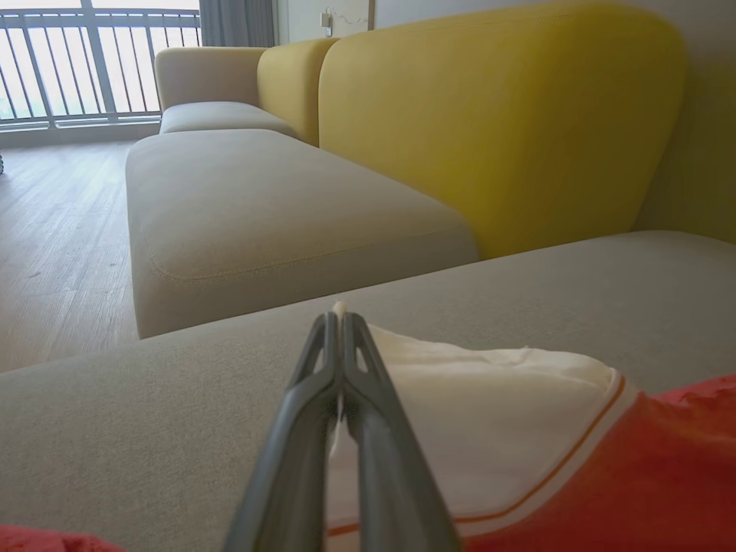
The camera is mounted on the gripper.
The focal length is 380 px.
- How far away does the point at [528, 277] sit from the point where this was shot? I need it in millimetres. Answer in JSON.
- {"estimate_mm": 402}
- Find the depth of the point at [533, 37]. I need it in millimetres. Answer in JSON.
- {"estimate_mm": 587}
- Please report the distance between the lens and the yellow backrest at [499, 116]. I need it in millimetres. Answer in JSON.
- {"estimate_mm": 654}
